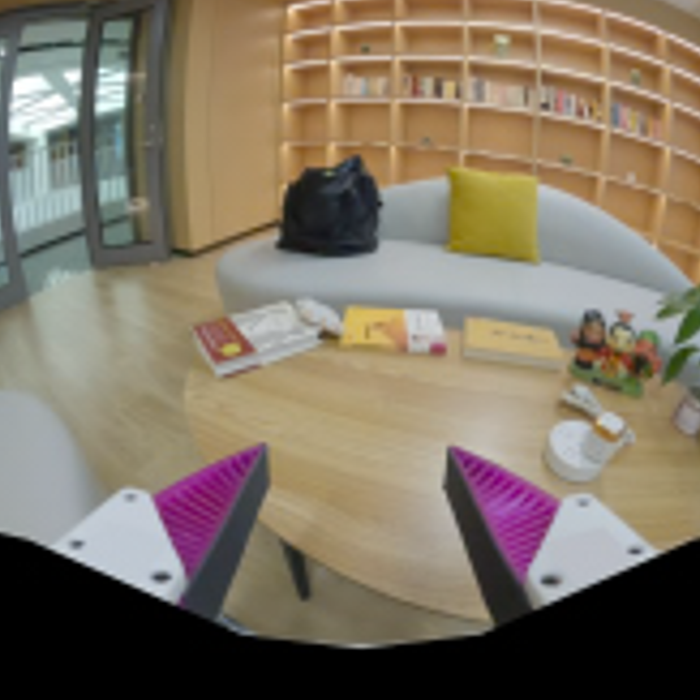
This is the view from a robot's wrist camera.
Which has the lower depth value, the spot at (161, 199) or the long pale sofa at (440, 259)? Answer in a sentence.

From the camera's viewpoint, the closer of the spot at (161, 199) and the long pale sofa at (440, 259) is the long pale sofa at (440, 259).

Can you estimate how far the spot at (504, 388) is from the light wooden table at (354, 431) in metres? Answer in a sentence.

Between the light wooden table at (354, 431) and the spot at (504, 388), the distance is 0.28m.

Which is more close to camera, the spot at (397, 594) or the spot at (113, 143)? Answer in a sentence.

Comparing how far the spot at (397, 594) and the spot at (113, 143) are from the camera, the nearer is the spot at (397, 594).

the yellow cushion further than 0.9m from cam

Yes.

